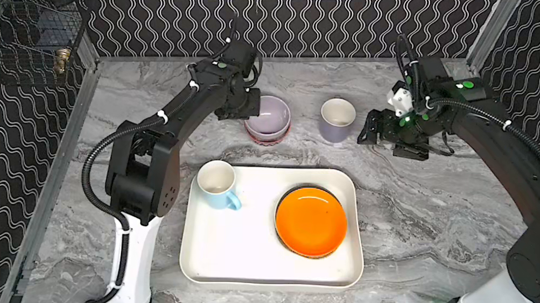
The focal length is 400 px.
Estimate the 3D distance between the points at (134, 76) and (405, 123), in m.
0.81
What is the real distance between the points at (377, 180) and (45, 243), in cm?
77.2
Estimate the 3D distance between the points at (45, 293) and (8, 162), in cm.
28.4
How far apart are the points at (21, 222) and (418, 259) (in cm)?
89.4
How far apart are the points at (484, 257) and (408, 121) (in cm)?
39.6
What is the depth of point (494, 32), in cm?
114.7
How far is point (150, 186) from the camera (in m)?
0.57
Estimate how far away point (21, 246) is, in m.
0.92
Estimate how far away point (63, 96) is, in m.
1.12
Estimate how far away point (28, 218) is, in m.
0.95
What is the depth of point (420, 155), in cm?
77.7
